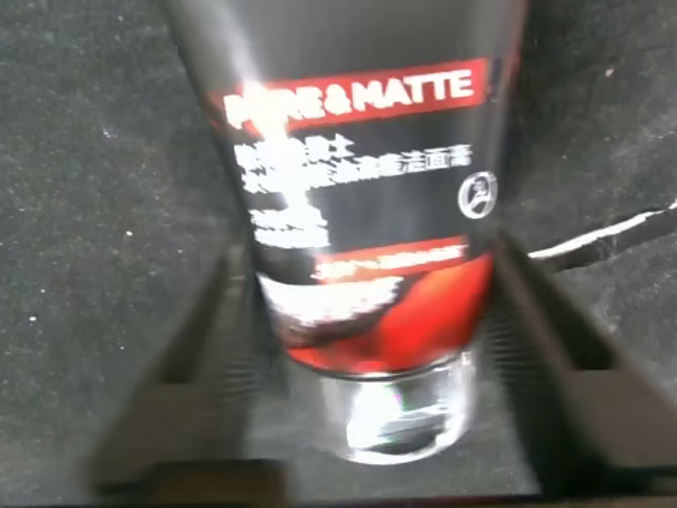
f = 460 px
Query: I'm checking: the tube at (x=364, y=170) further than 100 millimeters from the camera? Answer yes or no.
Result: no
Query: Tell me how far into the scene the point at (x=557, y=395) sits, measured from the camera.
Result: 71 millimeters
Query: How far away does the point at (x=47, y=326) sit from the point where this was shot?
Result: 122 millimeters
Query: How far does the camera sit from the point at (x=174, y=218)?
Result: 110 millimeters
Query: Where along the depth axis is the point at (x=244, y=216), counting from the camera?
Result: 83 millimeters
